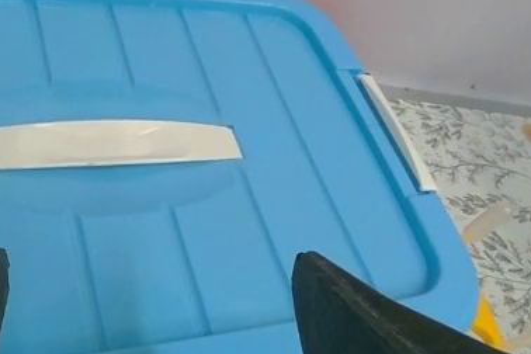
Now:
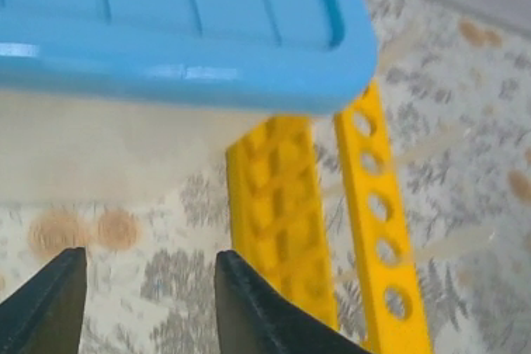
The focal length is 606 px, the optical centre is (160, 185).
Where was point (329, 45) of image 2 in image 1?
[426, 285]
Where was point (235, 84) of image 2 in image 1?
out of view
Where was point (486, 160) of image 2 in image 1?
out of view
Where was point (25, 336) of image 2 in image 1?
on the gripper
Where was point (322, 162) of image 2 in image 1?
hidden
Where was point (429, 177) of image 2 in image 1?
out of view
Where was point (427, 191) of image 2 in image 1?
out of view
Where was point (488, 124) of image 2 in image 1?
out of view
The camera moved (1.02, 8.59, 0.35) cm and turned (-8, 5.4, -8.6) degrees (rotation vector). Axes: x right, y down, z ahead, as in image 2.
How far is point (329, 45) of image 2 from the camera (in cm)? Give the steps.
In image 1: (426, 285)
Lens distortion: small
Without the rotation = (426, 285) rotated by (8, -5.4, 8.6) degrees = (346, 230)
Parallax in y = 230 - 45 = 185 px
Pixels from centre = 230 - 185 = 45 px
Depth = (focal length * move down - pixels from centre * move ahead) / parallax = (606 * 8.59 - 45 * 0.35) / 185 = (5205.54 - 15.75) / 185 = 5189.79 / 185 = 28.1 cm
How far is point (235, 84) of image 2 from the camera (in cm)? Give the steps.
In image 1: out of view, so can't triangulate
Depth by eye ~ 25.0 cm
